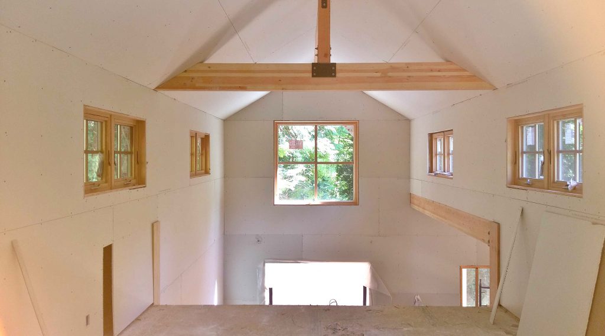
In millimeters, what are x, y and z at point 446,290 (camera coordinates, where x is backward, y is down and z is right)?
(-7602, 2567, 3025)

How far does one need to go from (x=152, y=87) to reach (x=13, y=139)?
80.5 inches

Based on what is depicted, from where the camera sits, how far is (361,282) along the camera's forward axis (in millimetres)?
7574

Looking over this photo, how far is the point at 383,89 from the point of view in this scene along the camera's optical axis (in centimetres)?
401

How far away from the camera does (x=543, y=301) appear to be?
3.03m

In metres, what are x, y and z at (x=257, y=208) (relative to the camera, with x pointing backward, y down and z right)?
(-7.72, 0.86, -0.95)

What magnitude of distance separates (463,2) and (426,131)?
3.68m

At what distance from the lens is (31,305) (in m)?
2.21

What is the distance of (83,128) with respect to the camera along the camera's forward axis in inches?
111

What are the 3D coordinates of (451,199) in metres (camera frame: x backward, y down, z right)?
(-5.44, 0.47, 2.23)

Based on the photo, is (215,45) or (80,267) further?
(215,45)

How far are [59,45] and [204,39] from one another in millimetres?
1543

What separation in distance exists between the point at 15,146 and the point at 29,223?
1.58 feet

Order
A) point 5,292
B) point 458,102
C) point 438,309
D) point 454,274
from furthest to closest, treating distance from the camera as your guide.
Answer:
point 454,274
point 458,102
point 438,309
point 5,292

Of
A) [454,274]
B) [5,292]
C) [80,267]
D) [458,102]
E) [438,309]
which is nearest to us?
[5,292]

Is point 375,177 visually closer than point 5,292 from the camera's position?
No

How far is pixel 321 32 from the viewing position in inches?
152

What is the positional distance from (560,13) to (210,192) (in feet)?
18.3

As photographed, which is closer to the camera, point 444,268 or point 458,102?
point 458,102

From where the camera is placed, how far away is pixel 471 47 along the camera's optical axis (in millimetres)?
3635

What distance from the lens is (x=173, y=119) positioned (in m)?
4.67

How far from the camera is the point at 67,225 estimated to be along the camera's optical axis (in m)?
2.60

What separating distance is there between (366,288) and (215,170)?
393 centimetres
